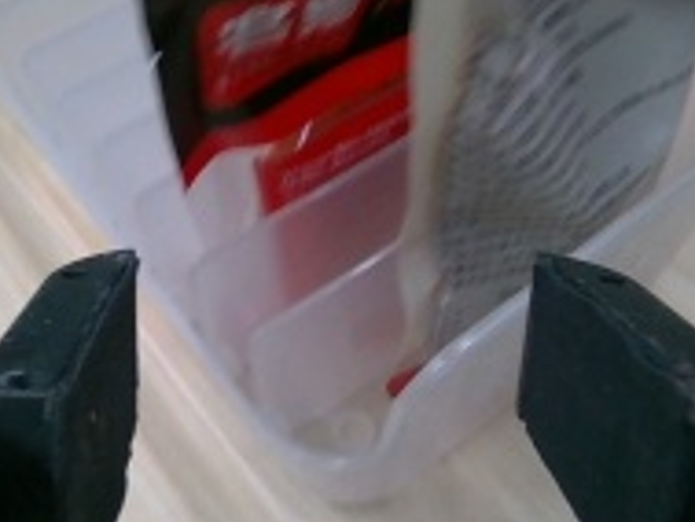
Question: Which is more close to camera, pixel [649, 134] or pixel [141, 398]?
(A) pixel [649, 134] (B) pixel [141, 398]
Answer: (A)

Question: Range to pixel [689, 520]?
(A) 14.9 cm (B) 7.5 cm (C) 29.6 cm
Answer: (B)

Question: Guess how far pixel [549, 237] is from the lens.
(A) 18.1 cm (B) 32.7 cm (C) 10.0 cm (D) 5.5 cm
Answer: (A)

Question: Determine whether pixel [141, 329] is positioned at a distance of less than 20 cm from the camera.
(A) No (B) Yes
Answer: (A)

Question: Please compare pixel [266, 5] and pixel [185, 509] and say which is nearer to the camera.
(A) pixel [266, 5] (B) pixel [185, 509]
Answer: (A)

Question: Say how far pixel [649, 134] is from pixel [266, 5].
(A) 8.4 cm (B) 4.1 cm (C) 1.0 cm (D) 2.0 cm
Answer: (A)

